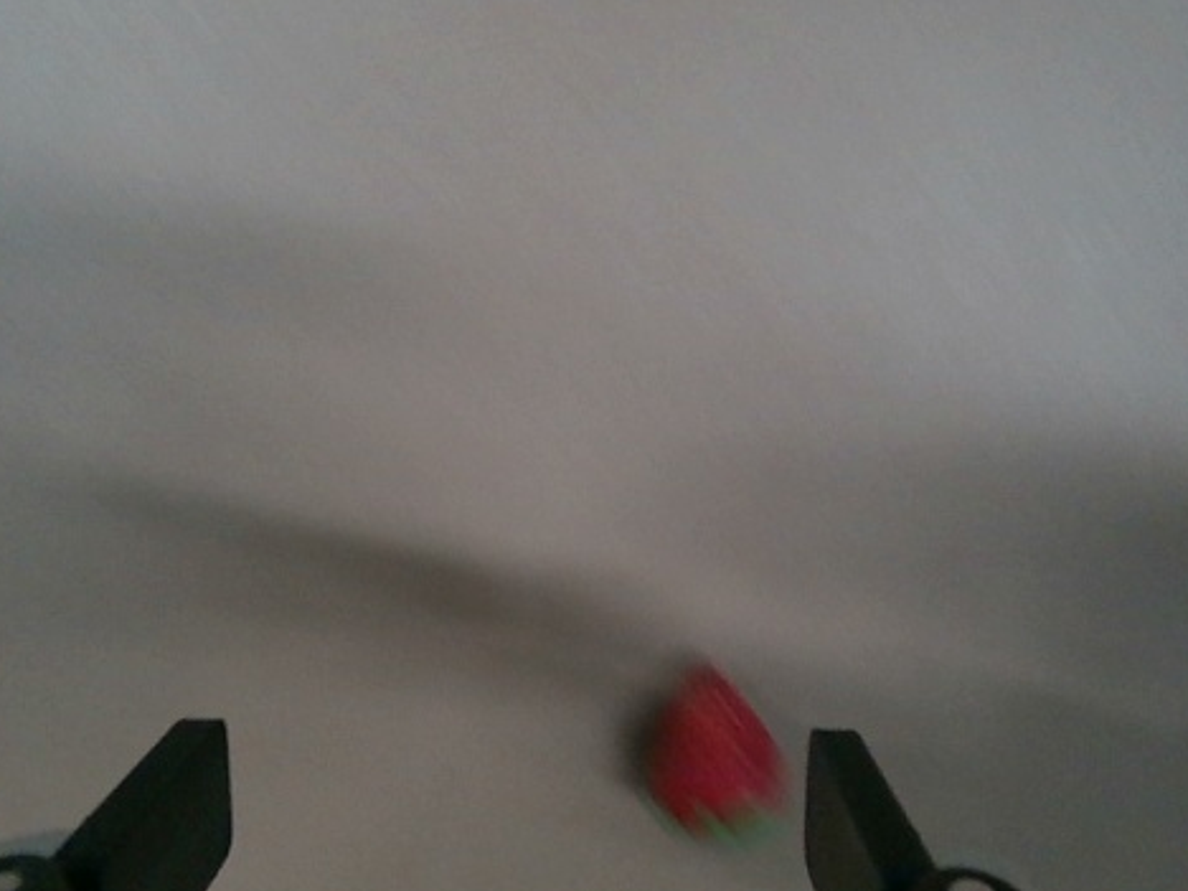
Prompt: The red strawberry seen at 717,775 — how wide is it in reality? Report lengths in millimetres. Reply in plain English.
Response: Close to 33 mm.

